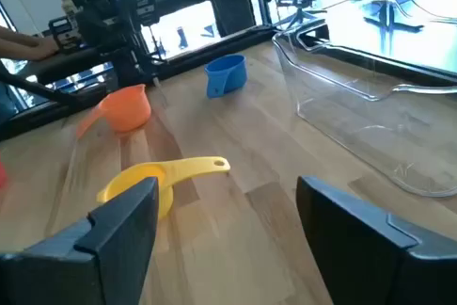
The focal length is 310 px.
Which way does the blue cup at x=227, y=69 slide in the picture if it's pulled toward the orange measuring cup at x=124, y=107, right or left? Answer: Left.
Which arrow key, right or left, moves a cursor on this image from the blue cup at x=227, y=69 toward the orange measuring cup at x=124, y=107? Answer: Left.
